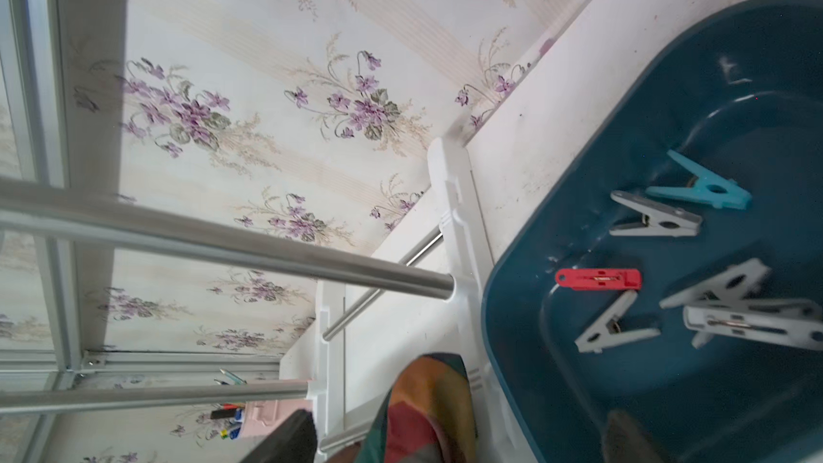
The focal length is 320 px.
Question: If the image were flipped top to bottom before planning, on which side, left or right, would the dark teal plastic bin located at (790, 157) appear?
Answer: right

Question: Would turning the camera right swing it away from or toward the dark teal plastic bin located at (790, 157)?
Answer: toward

